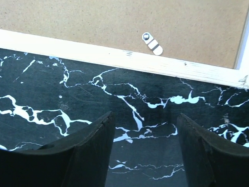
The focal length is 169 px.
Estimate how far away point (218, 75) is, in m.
0.147
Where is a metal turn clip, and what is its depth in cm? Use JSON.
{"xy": [152, 43], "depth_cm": 14.5}
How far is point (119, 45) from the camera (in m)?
0.148
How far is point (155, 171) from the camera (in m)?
0.186
